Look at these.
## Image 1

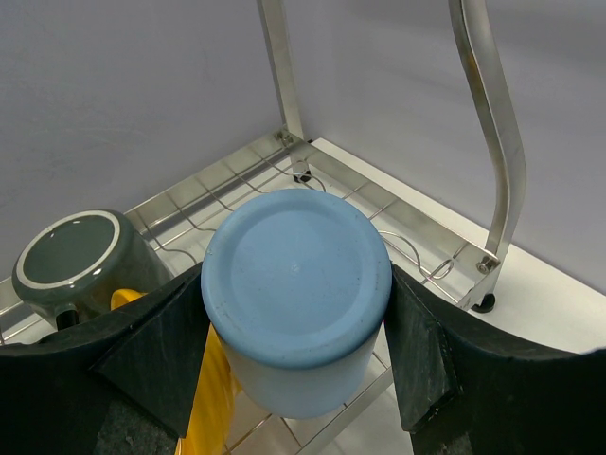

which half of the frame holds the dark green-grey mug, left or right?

left

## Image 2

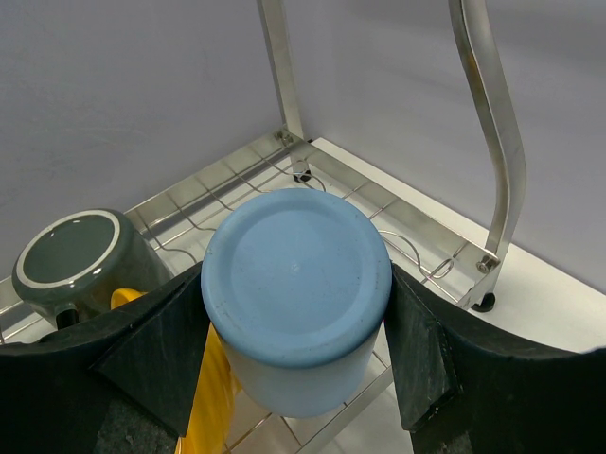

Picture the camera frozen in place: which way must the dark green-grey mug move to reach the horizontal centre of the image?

right

